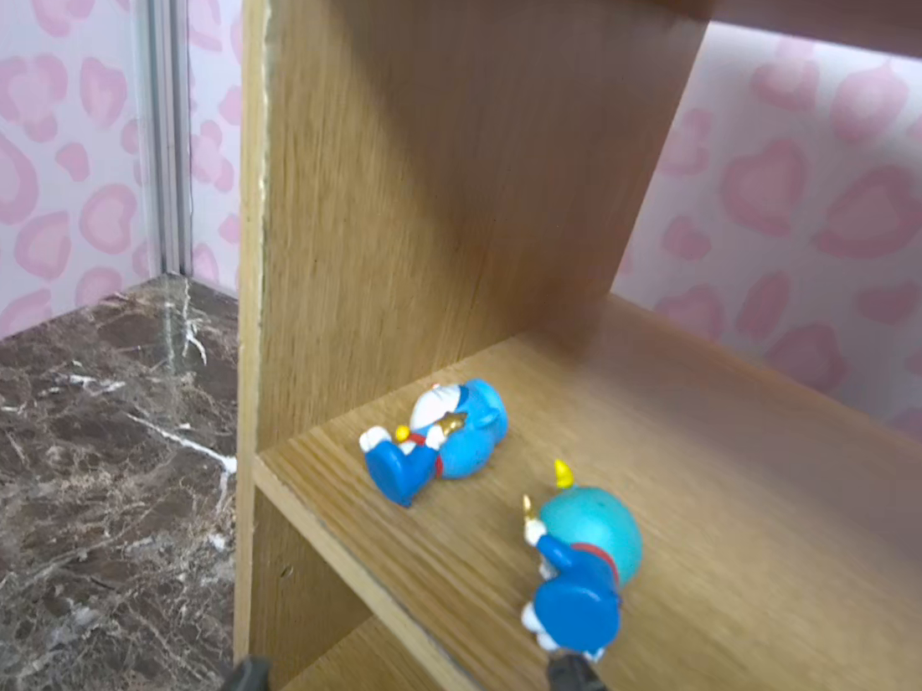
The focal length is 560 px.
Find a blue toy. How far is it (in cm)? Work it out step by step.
Location: (450, 437)
Edges: (374, 483), (500, 398)
Size in pixels = √((500 - 374)² + (483 - 398)²) = 152 px
Physical size ≈ 4.8 cm
Depth = focal length × physical size / size in pixels = 560 × 4.8 / 152 = 17.7 cm
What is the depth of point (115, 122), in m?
0.573
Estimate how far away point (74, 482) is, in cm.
38.4
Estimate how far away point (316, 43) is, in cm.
13.4
